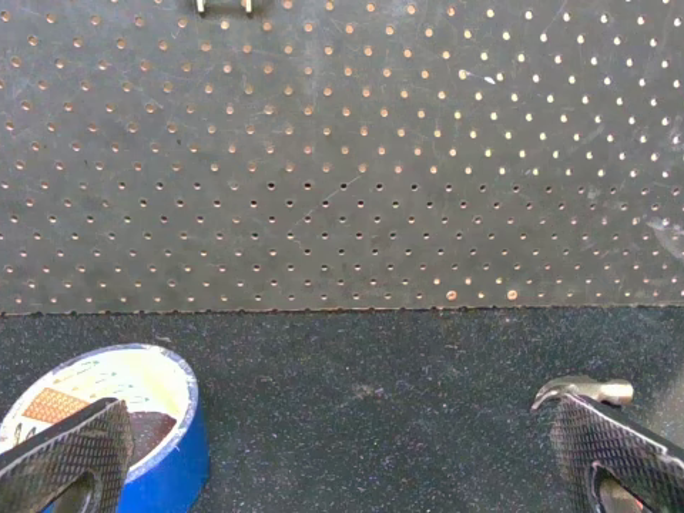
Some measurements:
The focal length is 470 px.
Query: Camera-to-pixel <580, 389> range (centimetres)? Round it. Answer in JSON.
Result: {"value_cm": 30}
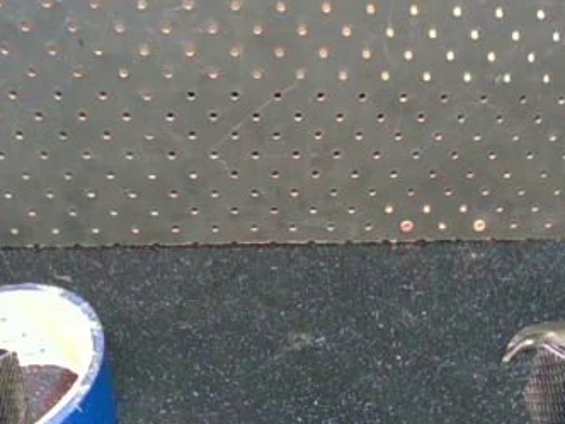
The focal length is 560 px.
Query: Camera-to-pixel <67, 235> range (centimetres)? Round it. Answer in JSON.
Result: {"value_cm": 36}
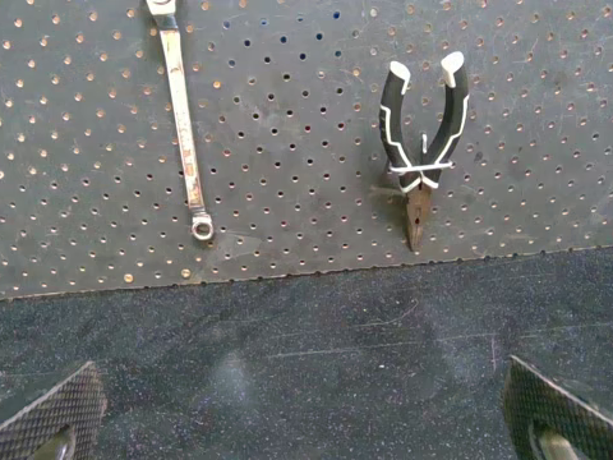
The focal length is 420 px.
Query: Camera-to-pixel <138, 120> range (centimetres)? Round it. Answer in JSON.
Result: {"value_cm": 31}
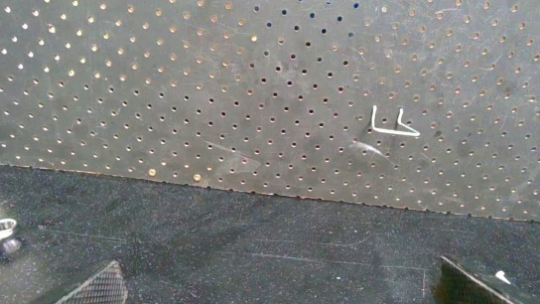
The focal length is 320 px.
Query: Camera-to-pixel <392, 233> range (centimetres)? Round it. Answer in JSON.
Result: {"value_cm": 34}
